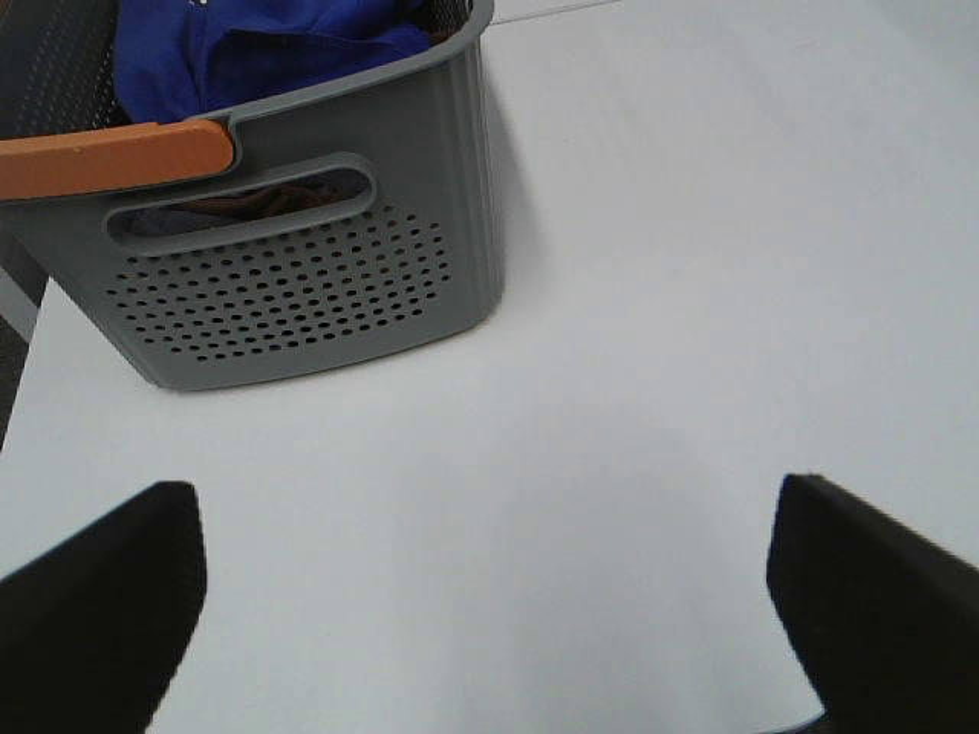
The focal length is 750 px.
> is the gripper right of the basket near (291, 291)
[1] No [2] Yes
[2]
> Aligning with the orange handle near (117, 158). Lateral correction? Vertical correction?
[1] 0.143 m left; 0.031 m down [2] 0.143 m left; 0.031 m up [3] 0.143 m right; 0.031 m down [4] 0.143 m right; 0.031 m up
[2]
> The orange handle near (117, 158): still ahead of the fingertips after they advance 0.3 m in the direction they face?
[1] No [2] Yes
[1]
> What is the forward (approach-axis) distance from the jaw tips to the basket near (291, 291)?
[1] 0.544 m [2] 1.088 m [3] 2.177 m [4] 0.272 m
[4]
